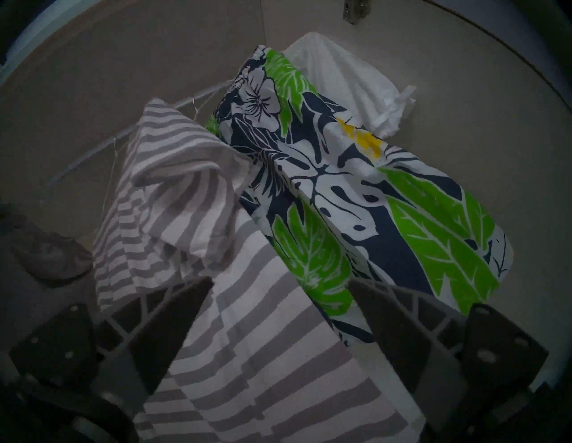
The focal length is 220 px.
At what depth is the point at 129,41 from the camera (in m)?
0.36

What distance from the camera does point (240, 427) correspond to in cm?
17.0

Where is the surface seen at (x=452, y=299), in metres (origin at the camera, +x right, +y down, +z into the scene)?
(0.151, 0.073, 0.172)

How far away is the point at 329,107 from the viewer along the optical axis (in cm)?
27.0

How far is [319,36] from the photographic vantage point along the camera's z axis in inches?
13.85

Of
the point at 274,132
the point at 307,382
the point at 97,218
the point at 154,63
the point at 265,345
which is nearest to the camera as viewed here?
the point at 307,382

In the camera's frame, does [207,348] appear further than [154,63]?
No

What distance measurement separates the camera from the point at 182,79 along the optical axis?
1.587ft

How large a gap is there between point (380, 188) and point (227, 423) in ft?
0.93

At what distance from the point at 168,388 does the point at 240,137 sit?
376 mm

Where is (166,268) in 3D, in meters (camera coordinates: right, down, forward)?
(-0.147, 0.063, 0.264)

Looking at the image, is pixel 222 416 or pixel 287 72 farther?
pixel 287 72

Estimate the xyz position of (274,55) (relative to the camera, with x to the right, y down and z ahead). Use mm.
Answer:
(-14, -261, 321)

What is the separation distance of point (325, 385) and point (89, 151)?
2.210 ft

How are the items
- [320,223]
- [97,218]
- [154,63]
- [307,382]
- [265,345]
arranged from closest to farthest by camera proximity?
[307,382]
[265,345]
[320,223]
[154,63]
[97,218]

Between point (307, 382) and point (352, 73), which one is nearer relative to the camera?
point (307, 382)

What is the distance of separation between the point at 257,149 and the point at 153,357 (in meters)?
0.29

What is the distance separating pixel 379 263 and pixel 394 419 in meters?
0.13

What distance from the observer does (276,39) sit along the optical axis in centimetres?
47.7

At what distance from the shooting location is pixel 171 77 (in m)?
0.47

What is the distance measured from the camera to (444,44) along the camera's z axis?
0.639ft

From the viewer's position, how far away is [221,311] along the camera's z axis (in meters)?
0.20

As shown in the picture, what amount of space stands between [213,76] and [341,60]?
1.151ft
